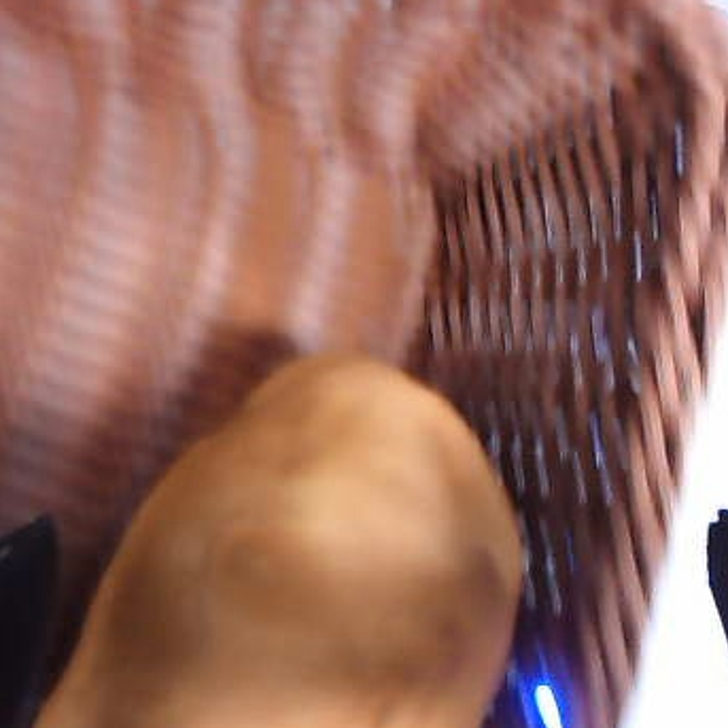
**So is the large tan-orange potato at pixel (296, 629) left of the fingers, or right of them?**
left

